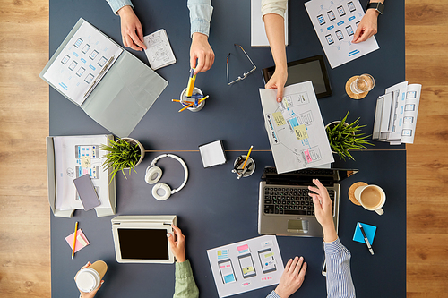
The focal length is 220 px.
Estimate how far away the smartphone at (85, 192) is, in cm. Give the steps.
Opposite edges: (80, 176), (93, 208)
Actual size parallel to the image plane ~ 18.2 cm
Apparent size = sqrt((93 - 80)**2 + (208 - 176)**2) = 35 px
Depth = focal length * actual size / apparent size = 220 * 18.2 / 35 = 114.4 cm
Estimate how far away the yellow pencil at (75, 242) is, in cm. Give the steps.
Opposite edges: (77, 221), (72, 258)
Actual size parallel to the image plane ~ 20.0 cm
Apparent size = sqrt((77 - 72)**2 + (258 - 221)**2) = 37 px
Depth = focal length * actual size / apparent size = 220 * 20.0 / 37 = 118.9 cm
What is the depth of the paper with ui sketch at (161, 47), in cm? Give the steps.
Opposite edges: (151, 33), (164, 67)
Actual size parallel to the image plane ~ 19.0 cm
Apparent size = sqrt((164 - 151)**2 + (67 - 33)**2) = 36 px
Depth = focal length * actual size / apparent size = 220 * 19.0 / 36 = 116.1 cm
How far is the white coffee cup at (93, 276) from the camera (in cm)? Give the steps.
Opposite edges: (76, 285), (107, 267)
Actual size parallel to the image plane ~ 17.5 cm
Apparent size = sqrt((107 - 76)**2 + (285 - 267)**2) = 36 px
Depth = focal length * actual size / apparent size = 220 * 17.5 / 36 = 106.9 cm
